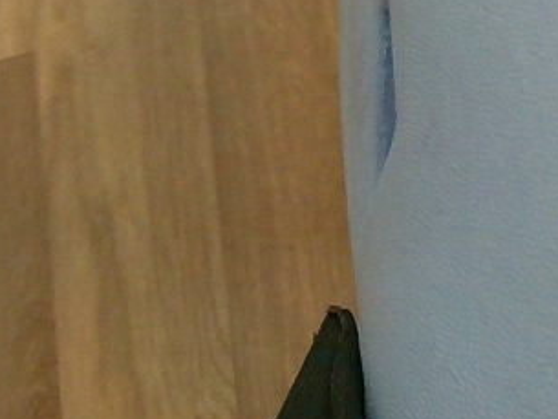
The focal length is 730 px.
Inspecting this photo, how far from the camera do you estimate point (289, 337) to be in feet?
1.197

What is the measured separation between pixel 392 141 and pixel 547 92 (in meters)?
0.017

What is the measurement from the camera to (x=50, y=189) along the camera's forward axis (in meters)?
0.418

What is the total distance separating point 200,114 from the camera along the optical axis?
38.9 centimetres

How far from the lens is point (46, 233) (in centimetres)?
41.8

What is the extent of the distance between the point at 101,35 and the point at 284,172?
137 mm

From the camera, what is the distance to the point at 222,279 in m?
0.380

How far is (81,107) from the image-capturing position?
41.4 cm

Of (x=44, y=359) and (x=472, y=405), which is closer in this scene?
(x=472, y=405)

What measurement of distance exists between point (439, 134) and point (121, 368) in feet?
1.156

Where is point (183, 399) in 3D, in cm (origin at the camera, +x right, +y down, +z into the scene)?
(-4.9, 9.8, 38.4)

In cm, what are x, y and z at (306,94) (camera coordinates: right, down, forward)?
(1.4, -5.9, 36.9)

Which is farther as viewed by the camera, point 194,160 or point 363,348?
point 194,160

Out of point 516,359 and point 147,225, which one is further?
point 147,225

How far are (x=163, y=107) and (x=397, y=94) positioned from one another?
0.331 m

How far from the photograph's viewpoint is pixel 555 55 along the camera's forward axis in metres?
0.067

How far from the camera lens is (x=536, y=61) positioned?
2.65 inches

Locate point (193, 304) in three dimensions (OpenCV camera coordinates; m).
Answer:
(-0.044, 0.049, 0.385)

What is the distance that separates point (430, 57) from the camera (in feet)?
0.241

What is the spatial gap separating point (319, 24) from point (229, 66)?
0.053 m
